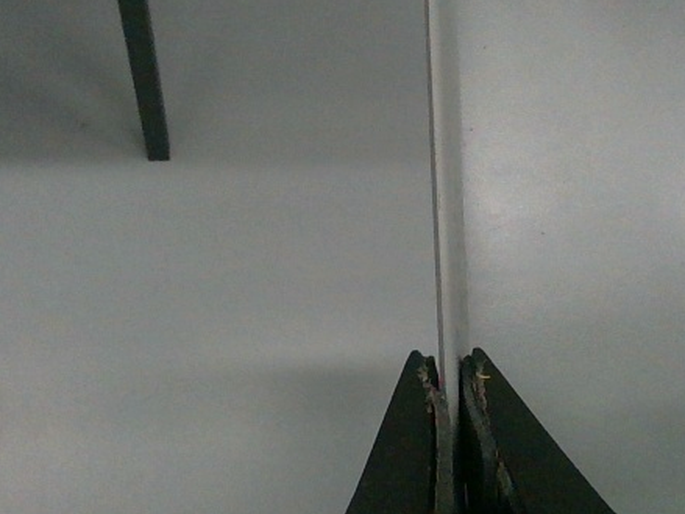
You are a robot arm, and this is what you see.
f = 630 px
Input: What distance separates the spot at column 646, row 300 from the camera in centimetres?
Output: 10.8 centimetres
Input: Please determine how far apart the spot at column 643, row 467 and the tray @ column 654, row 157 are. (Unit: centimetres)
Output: 5.7 centimetres
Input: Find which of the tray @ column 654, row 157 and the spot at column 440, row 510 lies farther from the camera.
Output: the tray @ column 654, row 157
